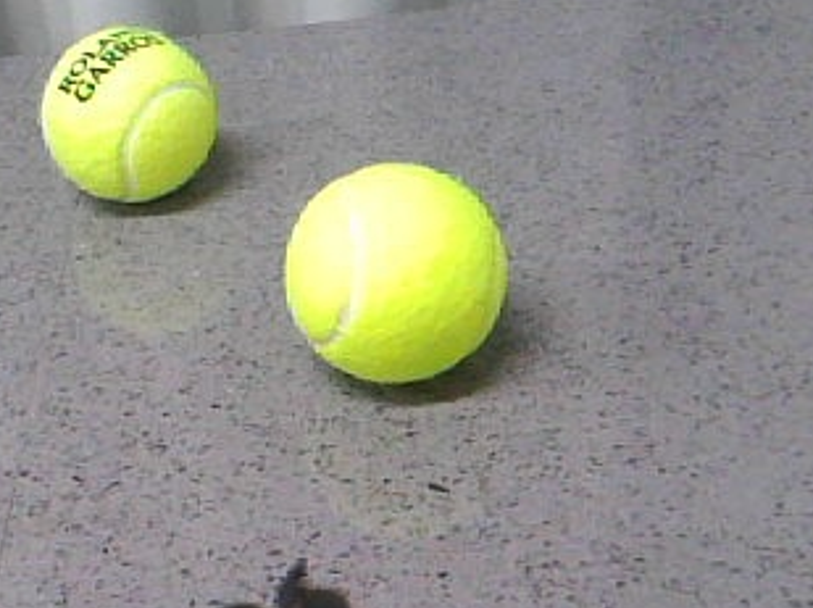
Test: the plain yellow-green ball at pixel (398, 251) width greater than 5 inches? no
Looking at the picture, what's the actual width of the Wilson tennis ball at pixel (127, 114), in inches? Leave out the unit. 2.6
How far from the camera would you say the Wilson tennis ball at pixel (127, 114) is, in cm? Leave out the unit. 47.7
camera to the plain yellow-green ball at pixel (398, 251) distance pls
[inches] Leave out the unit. 14.5
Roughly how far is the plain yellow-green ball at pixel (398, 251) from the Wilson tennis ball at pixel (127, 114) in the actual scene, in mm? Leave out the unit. 152
